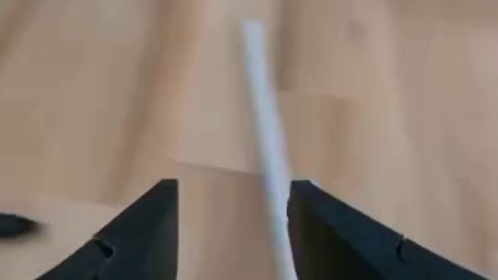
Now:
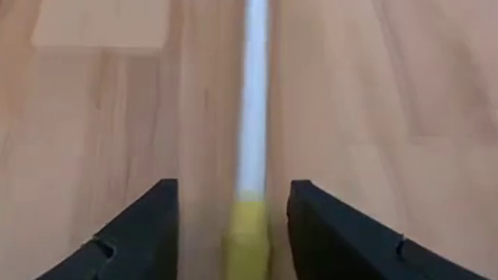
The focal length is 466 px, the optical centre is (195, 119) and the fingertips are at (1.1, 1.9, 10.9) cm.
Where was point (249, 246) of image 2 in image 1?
out of view
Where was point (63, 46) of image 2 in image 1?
[191, 163]
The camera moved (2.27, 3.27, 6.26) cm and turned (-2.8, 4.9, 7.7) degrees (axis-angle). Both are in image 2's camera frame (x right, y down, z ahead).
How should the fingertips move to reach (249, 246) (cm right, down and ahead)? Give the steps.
Same point in image 1: out of view, so can't triangulate
Depth ≈ 10.1 cm
Right of the camera = (x − centre x) × depth / focal length = (249 − 195) × 10.1 / 466 = 1.2 cm
Down from the camera = (y − centre y) × depth / focal length = (246 − 119) × 10.1 / 466 = 2.8 cm
Offset = (right, down, depth) − fingertips = (1.2, 2.8, 10.1) − (1.1, 1.9, 10.9) = (0.1, 0.9, -0.8) cm
If I closed now, would that point be between the fingertips? yes
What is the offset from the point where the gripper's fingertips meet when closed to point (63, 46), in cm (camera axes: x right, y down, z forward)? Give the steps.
Same point in image 1: (191, 163)
Lens distortion: small
Without the rotation = (191, 163) rotated by (2.8, -4.9, -7.7) degrees = (156, 143)
Shift in y = 143 − 46 = 97 px
Pixels from centre = 143 − 119 = 24 px
Depth = (focal length × move down − pixels from centre × move ahead) / shift = (466 × 3.27 − 24 × 6.26) / 97 = (1523.82 − 150.24) / 97 = 1373.58 / 97 = 14.2 cm
Right of the camera = (x − centre x) × depth / focal length = (63 − 195) × 14.2 / 466 = -4.0 cm
Down from the camera = (y − centre y) × depth / focal length = (46 − 119) × 14.2 / 466 = -2.2 cm
Offset = (right, down, depth) − fingertips = (-4.0, -2.2, 14.2) − (1.1, 1.9, 10.9) = (-5.1, -4.1, 3.3) cm
If I closed now, would that point be between the fingertips? no
